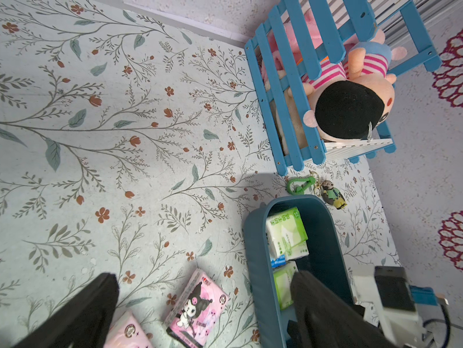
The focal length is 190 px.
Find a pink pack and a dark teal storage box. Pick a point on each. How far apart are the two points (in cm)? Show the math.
Pink pack: pixel (195, 313), depth ≈ 24.0 cm
Dark teal storage box: pixel (324, 264), depth ≈ 36.0 cm
Offset in the image plane ≈ 23.2 cm
Depth offset = 36.0 - 24.0 = 12.0 cm
Total distance = √(offset in the image plane² + depth offset²) = √(23.2² + 12.0²) = 26.1 cm
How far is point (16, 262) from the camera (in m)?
0.203
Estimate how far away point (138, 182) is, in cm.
27.9
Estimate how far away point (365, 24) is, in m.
0.262
